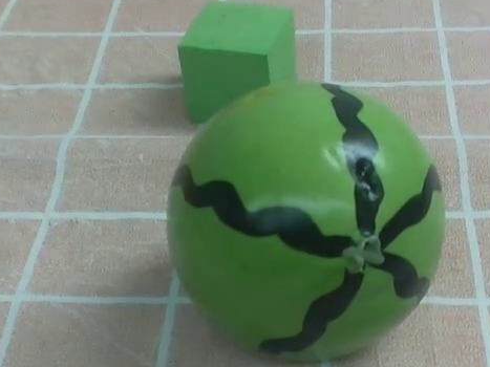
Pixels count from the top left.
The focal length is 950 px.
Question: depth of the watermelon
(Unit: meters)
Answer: 0.227 metres

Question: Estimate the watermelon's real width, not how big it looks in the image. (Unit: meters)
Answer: 0.072 metres

